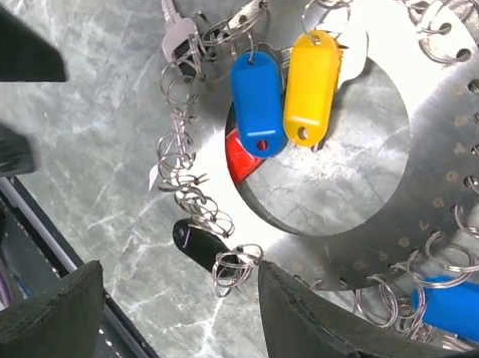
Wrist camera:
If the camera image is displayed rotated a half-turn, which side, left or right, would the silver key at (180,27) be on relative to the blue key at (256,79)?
right
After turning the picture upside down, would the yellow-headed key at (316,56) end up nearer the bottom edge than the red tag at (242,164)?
yes
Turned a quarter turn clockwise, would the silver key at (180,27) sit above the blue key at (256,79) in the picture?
yes
